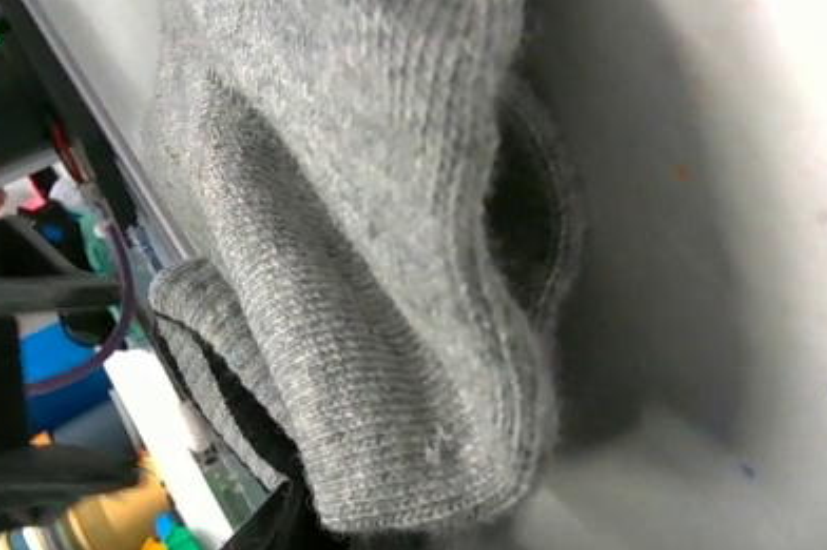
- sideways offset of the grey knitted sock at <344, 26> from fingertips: Right by 0.4 centimetres
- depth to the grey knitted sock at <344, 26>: 6.6 centimetres
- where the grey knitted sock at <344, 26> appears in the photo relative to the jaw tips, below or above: Above
